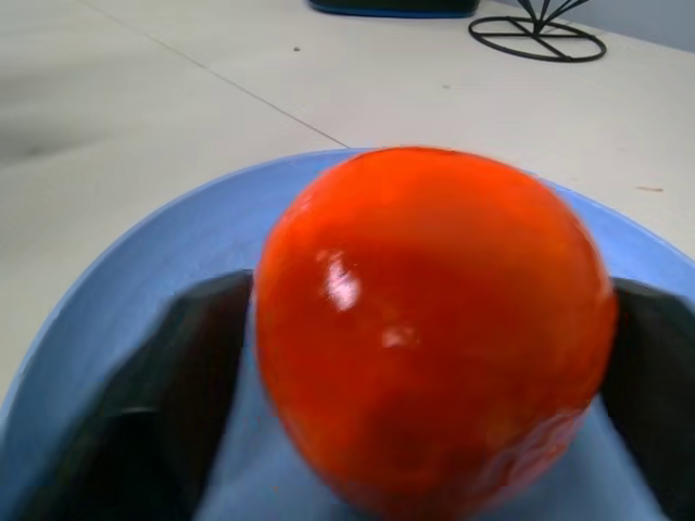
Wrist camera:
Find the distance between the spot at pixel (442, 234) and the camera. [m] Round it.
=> Somewhere near 0.07 m.
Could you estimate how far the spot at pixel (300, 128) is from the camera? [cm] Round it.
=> The spot at pixel (300, 128) sits about 26 cm away.
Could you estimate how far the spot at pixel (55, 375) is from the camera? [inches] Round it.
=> It's 4 in away.
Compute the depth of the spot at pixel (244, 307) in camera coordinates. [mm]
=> The depth is 86 mm.
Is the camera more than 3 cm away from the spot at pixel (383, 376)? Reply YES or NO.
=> YES
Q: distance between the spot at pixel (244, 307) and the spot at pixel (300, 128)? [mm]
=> Just about 199 mm.
